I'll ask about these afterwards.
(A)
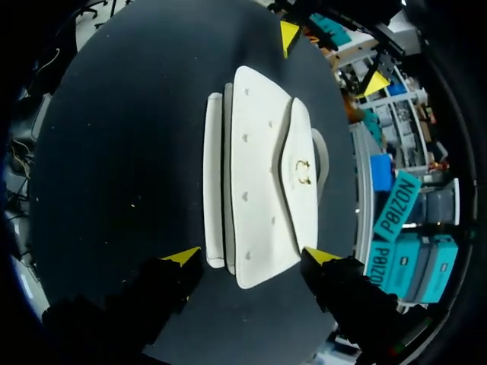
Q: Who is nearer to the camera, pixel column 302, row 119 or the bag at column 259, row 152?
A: The bag at column 259, row 152 is closer to the camera.
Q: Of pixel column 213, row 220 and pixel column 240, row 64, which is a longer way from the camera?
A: Looks like pixel column 240, row 64.
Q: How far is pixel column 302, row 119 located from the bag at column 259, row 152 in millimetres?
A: 88 millimetres or so.
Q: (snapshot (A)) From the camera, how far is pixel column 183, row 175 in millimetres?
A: Around 146 millimetres.
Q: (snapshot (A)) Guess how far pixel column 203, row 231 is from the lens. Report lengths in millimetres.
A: About 153 millimetres from the camera.
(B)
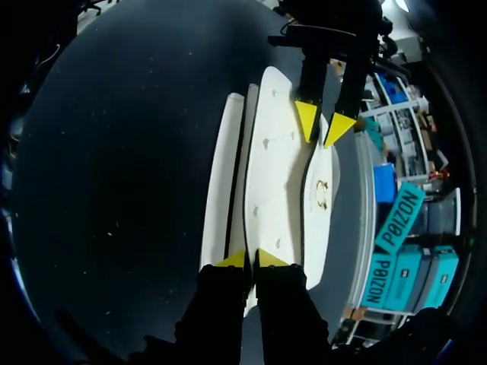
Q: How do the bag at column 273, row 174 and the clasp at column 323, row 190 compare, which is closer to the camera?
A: I'd say the bag.
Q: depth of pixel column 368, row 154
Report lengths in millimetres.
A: Somewhere near 662 millimetres.
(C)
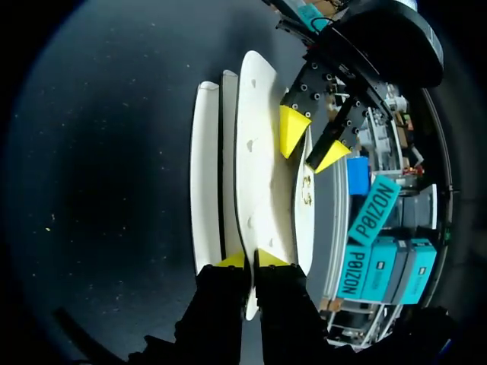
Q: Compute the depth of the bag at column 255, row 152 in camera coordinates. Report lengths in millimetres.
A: The bag at column 255, row 152 sits about 99 millimetres away.
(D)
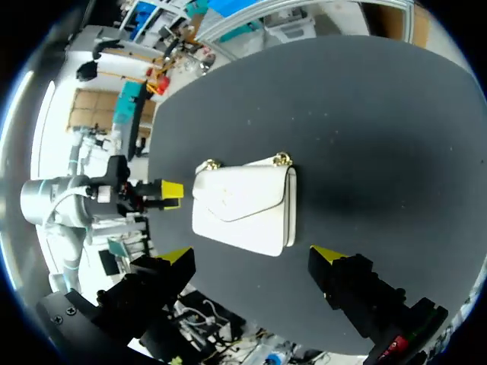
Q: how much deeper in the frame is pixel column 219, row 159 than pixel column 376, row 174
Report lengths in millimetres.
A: Roughly 172 millimetres.
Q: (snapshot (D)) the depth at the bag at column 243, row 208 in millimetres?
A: Depth: 246 millimetres.
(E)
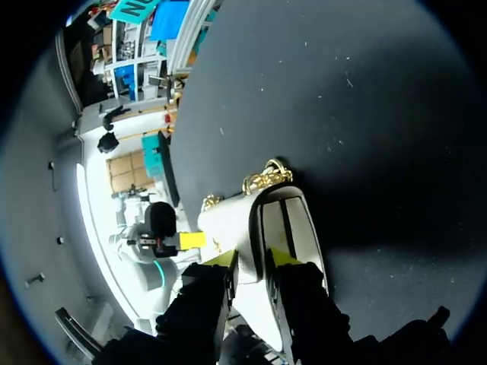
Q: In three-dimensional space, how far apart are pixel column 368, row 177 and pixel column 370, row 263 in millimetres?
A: I get 60 millimetres.
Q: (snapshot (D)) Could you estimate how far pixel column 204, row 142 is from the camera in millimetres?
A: 386 millimetres, roughly.
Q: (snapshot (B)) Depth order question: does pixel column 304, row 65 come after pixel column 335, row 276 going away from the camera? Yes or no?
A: no
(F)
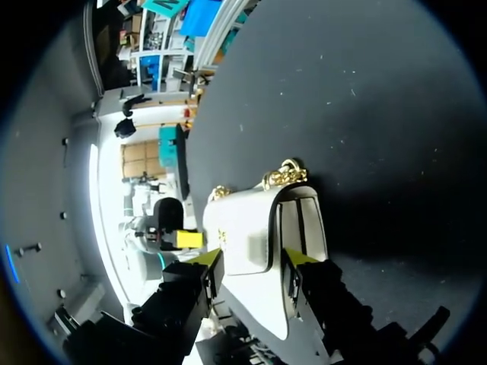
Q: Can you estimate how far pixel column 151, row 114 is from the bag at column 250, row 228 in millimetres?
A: Around 3590 millimetres, point to point.
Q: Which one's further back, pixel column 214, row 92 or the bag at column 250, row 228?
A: Pixel column 214, row 92 is the farther one.
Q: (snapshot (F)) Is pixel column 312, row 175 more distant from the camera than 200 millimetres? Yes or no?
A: no
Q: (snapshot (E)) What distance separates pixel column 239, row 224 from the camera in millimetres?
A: That's 116 millimetres.
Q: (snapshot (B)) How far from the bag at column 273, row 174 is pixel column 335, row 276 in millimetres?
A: roughly 318 millimetres
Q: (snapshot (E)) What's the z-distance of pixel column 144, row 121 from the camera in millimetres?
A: Somewhere near 2537 millimetres.
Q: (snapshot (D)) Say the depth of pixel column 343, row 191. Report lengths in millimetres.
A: Depth: 213 millimetres.
